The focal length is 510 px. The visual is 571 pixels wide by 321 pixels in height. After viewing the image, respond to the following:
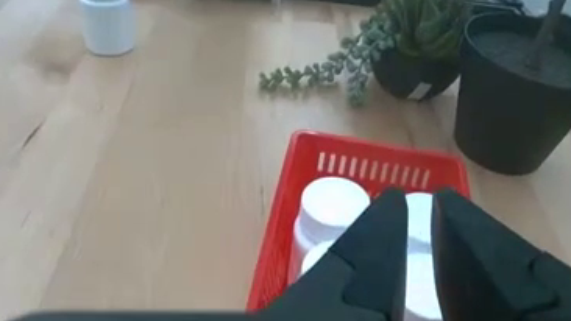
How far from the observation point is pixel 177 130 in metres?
0.41

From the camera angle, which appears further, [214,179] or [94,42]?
[94,42]

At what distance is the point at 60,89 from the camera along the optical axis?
1.439 ft

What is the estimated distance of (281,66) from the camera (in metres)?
0.50

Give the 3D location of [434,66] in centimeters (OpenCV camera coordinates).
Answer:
(12.9, -8.2, 42.4)

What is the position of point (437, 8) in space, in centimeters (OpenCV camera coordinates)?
(12.6, -12.6, 40.2)

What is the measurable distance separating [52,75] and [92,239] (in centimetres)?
18.9

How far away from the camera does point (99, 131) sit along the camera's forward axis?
40.3 centimetres

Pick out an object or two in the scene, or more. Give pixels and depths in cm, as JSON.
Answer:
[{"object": "small succulent", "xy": [409, 56], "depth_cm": 42.0}]

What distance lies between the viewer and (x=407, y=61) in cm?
42.4

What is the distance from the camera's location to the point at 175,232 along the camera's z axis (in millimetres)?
334

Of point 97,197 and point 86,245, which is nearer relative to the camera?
point 86,245

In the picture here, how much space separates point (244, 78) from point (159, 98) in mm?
78

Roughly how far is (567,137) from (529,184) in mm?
96

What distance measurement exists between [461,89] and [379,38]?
3.39 inches

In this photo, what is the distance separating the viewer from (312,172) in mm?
341

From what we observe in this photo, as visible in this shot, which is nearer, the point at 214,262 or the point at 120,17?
the point at 214,262

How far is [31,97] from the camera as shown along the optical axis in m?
0.43
